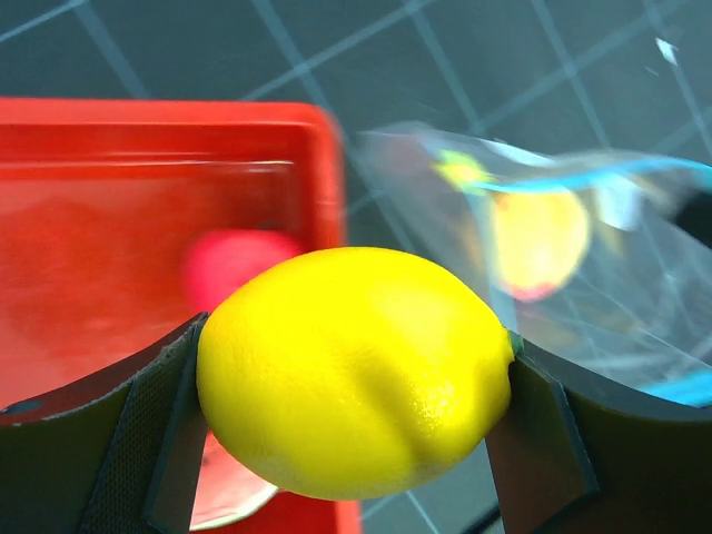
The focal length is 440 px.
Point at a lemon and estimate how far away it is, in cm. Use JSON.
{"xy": [352, 366], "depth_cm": 9.7}
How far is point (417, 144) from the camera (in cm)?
34.8
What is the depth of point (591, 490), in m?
0.073
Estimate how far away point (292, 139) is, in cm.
27.3
